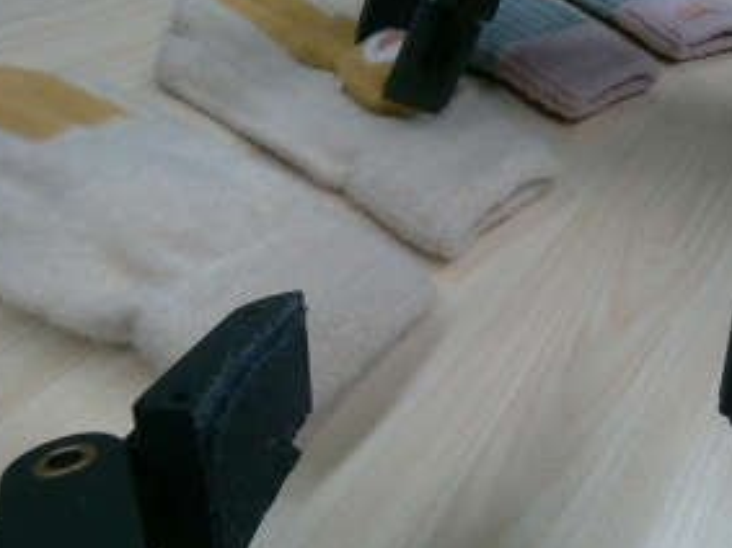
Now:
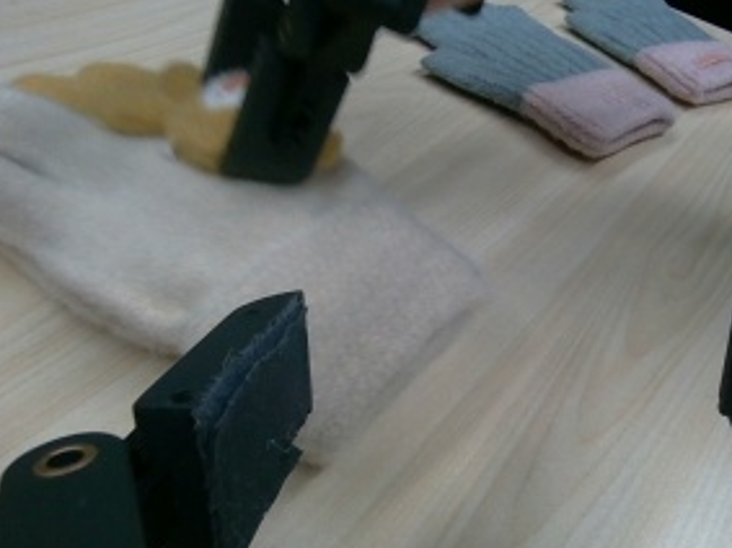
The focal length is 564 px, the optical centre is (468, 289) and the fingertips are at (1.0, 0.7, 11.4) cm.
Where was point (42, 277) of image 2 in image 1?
out of view
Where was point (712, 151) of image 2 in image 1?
[698, 107]
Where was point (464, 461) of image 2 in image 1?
[440, 445]
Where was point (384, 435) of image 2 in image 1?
[353, 421]
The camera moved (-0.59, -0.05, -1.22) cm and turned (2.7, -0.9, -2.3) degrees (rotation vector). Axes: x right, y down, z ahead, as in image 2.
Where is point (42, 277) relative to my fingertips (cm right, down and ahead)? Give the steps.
Same point in image 1: out of view, so can't triangulate
Depth by eye: about 17.2 cm
Right of the camera: about -13.2 cm
Down from the camera: about -0.4 cm
From the fingertips = (right, down, depth) - fingertips = (-13.2, -0.4, 17.2) - (1.0, 0.7, 11.4) = (-14.2, -1.1, 5.8) cm
Between the fingers? no
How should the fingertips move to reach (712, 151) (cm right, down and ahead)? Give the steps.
Same point in image 1: (698, 107)
Lens distortion: small
Without the rotation = (698, 107) rotated by (-2.7, 0.9, 2.3) degrees = (712, 144)
Parallax in y = 144 - 151 = -7 px, too small to triangulate
Depth by eye: about 31.1 cm
Right of the camera: about 13.6 cm
Down from the camera: about -7.7 cm
From the fingertips = (right, down, depth) - fingertips = (13.6, -7.7, 31.1) - (1.0, 0.7, 11.4) = (12.6, -8.4, 19.7) cm
Between the fingers? no
